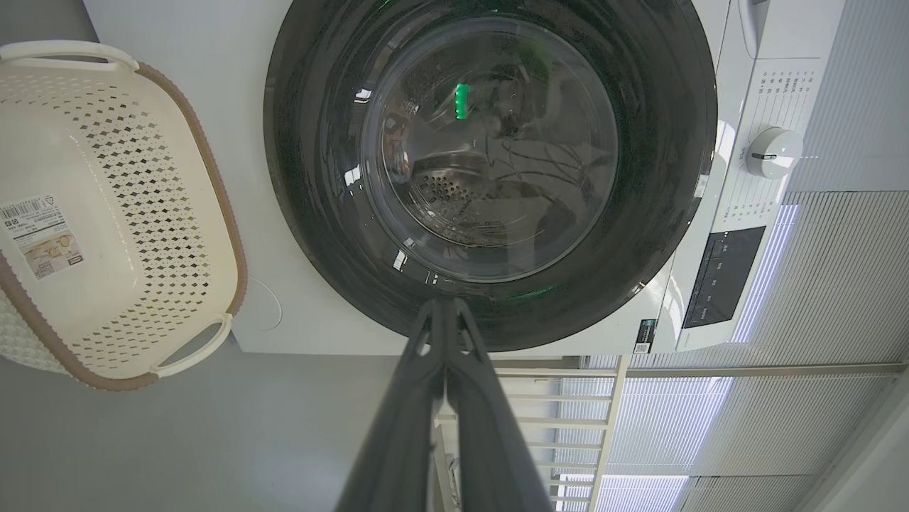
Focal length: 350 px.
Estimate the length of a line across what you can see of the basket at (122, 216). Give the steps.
Physical size ≈ 28.5 cm
Endpoints: (122, 52), (122, 389)
Size in the image = 389 - 52 = 337 px
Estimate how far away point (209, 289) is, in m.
0.413
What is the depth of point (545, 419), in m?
1.658
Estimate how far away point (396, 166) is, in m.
0.398
